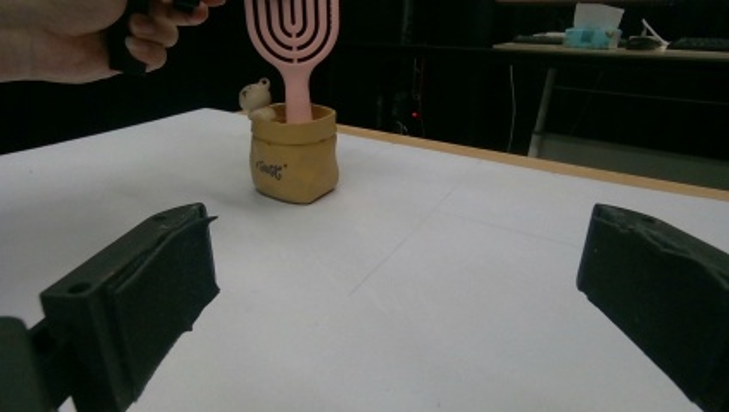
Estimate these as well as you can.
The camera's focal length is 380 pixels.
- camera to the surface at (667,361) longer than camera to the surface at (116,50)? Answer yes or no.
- No
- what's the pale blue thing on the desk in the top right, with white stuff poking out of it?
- a tissue box
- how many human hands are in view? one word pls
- One
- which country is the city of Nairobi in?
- Nairobi is in Kenya.
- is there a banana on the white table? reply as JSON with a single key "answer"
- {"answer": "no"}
